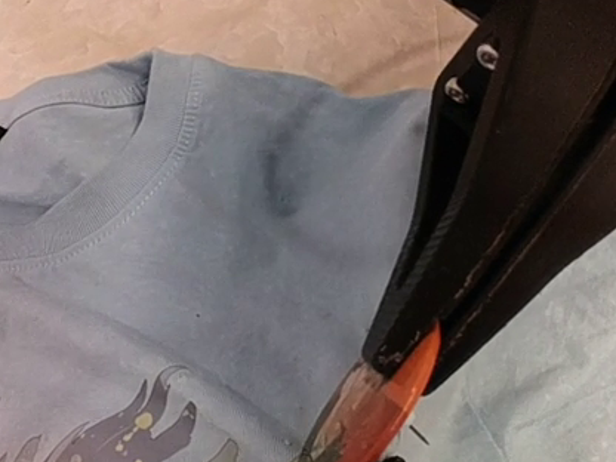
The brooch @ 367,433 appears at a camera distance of 8.4 cm.
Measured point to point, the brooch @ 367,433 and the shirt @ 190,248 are 12.0 cm apart.
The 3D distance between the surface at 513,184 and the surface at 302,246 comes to 12.0 cm.
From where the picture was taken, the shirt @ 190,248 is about 18.8 cm away.
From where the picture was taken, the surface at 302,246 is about 19.1 cm away.
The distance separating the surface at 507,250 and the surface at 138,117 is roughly 17.9 cm.
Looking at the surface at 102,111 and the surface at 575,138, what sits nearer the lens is the surface at 575,138.
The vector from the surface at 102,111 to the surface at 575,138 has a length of 20.0 cm.
